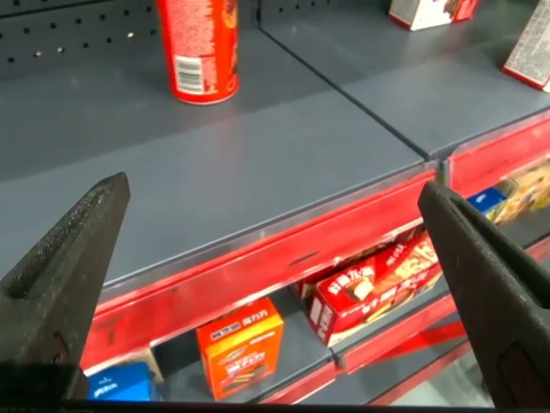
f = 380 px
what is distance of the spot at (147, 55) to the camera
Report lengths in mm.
409 mm, roughly.
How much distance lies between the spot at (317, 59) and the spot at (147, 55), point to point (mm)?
Around 187 mm, point to point.
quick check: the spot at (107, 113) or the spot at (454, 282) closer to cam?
I'd say the spot at (454, 282).
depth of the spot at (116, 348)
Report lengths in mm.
Depth: 221 mm.
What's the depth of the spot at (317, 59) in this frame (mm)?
Depth: 422 mm.
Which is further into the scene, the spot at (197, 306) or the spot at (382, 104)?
The more distant is the spot at (382, 104).
